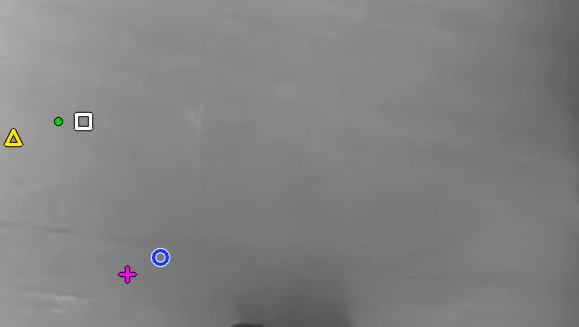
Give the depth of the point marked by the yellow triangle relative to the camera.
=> 3.3 inches
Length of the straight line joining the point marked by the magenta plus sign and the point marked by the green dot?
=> 0.9 inches
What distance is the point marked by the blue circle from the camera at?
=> 3.6 inches
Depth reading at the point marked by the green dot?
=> 3.4 inches
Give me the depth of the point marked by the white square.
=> 3.4 inches
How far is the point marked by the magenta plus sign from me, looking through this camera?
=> 3.6 inches
